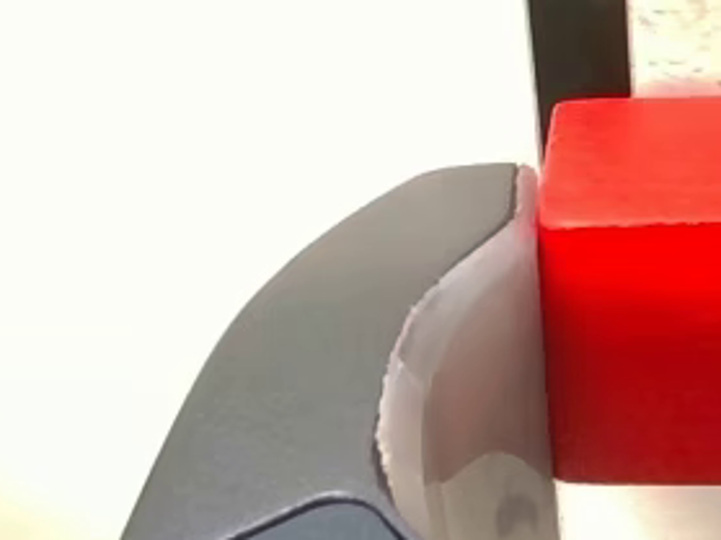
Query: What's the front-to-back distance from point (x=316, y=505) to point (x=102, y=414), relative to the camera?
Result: roughly 175 mm
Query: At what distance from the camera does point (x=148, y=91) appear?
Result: roughly 204 mm
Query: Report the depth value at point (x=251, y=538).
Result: roughly 74 mm
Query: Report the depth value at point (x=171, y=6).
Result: roughly 194 mm
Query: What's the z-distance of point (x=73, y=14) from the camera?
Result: roughly 200 mm
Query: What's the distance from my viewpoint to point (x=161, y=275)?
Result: roughly 226 mm
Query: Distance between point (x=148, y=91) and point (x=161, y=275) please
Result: roughly 41 mm
